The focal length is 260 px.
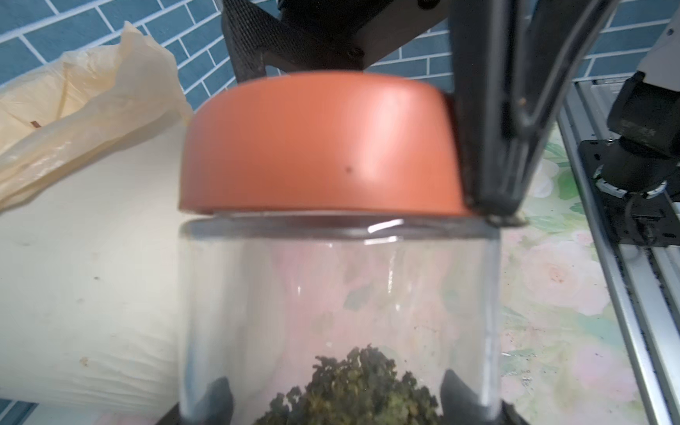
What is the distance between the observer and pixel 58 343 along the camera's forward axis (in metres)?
0.113

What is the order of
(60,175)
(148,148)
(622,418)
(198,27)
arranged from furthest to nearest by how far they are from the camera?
(198,27) → (622,418) → (148,148) → (60,175)

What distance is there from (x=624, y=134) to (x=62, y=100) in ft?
2.070

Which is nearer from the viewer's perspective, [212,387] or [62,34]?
[212,387]

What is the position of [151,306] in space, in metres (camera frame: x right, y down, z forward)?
(-0.100, 0.047, 0.137)

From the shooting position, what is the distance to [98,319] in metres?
0.121

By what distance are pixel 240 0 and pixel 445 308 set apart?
0.111 meters

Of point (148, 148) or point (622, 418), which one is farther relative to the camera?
point (622, 418)

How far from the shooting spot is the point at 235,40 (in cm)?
9.2

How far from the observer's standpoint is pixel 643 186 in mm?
346

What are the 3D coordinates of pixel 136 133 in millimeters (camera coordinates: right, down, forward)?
(-117, -42, 154)

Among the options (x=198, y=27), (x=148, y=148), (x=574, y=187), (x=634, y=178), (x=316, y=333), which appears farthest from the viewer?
(x=198, y=27)

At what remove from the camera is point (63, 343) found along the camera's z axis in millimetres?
114

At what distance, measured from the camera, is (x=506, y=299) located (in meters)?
0.315

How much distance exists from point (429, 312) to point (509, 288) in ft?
1.106

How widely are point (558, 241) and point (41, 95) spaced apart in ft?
2.008

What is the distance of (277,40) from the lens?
9.3cm

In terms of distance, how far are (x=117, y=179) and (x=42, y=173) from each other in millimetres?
27

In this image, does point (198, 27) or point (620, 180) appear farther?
point (198, 27)

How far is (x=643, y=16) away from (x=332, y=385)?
2.527 ft

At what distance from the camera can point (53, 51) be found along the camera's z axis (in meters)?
0.395

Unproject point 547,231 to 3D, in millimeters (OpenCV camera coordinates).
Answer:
(288, 26, 365)

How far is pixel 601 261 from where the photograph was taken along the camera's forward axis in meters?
0.327
